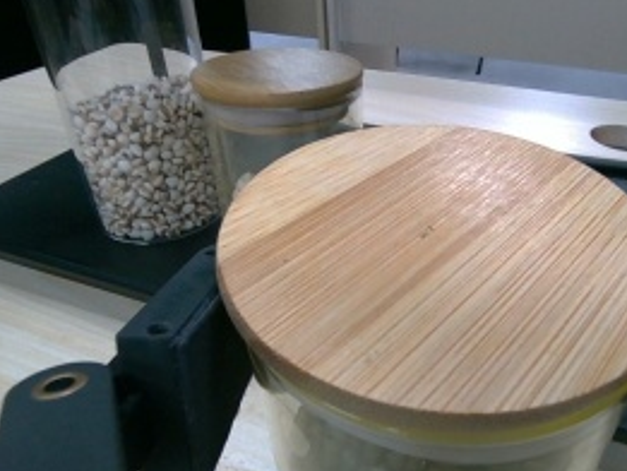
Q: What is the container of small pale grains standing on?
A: It is standing on a flat black tray or mat.
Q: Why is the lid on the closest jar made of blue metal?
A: It isn't; it's light brown wood.
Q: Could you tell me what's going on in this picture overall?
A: A jar with a round wooden top fills much of the foreground, with dark gripper-like parts beside it. Behind it are another lidded jar and a clear container partly filled with pale grains, all on or above a light wood-toned surface.
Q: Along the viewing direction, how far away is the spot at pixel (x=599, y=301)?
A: 6.8 cm.
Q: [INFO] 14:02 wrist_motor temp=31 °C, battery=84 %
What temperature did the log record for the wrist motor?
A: The log recorded a wrist motor temperature of 31 °C.
